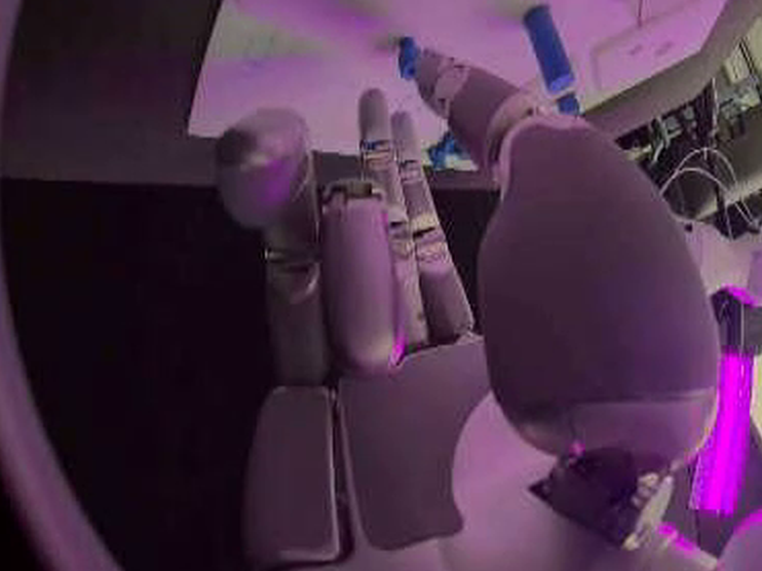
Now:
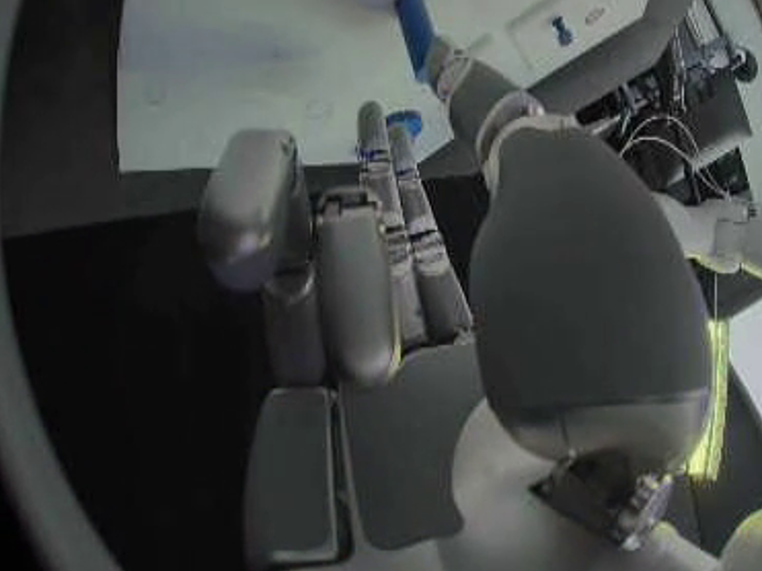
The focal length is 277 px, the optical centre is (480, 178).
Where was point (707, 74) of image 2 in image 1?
[739, 111]
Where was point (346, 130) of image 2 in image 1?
[425, 129]
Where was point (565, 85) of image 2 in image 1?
[619, 110]
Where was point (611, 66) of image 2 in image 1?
[660, 96]
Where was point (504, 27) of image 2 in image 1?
[589, 50]
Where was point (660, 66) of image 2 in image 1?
[699, 100]
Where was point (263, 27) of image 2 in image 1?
[395, 6]
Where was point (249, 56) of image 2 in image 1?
[369, 33]
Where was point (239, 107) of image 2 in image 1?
[336, 86]
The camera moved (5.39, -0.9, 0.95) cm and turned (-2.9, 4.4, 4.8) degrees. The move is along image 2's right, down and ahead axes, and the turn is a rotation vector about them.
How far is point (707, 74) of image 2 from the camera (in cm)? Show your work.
Same point in image 1: (739, 111)
Lens distortion: too large to triangulate
Depth ~ 119.6 cm
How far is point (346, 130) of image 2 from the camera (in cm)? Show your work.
Same point in image 1: (425, 129)
Lens distortion: too large to triangulate
Depth ~ 25.1 cm
